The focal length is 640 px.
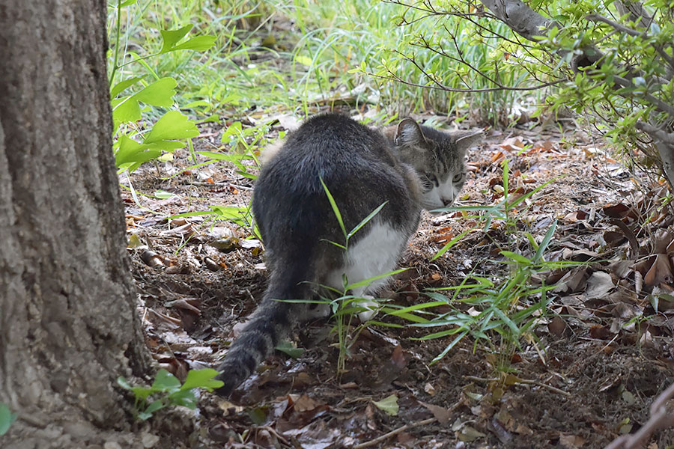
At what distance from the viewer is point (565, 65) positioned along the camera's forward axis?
228 cm

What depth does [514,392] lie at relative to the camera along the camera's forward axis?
2.02 meters

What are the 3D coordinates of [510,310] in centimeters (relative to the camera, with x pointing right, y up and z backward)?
(59, -29, -219)

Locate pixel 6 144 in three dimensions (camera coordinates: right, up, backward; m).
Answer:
(-0.69, 0.17, -1.34)

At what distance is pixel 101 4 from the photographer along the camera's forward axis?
60.5 inches

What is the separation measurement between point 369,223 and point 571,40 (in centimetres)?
94

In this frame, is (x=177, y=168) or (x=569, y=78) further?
(x=177, y=168)

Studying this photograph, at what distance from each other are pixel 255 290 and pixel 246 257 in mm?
339

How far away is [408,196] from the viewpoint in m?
2.69

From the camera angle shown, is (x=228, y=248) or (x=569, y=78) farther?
(x=228, y=248)

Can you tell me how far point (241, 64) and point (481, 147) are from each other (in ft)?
10.5

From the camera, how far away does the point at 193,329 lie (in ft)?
8.13

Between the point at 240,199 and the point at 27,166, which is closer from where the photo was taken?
the point at 27,166

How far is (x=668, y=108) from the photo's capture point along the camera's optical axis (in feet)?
6.19

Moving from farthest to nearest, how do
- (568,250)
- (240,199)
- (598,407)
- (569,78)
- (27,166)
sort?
(240,199) > (568,250) > (569,78) > (598,407) > (27,166)

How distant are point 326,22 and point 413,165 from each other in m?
3.71

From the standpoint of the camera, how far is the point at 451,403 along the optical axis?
6.63 ft

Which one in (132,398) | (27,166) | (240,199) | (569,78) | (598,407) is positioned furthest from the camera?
(240,199)

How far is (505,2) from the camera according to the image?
2270mm

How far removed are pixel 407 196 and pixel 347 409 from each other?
1005 mm

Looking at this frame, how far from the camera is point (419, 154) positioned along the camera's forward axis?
3387 mm

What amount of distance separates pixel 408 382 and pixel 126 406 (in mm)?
944

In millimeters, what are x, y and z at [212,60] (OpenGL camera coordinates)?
(-1151, 1517, -5895)
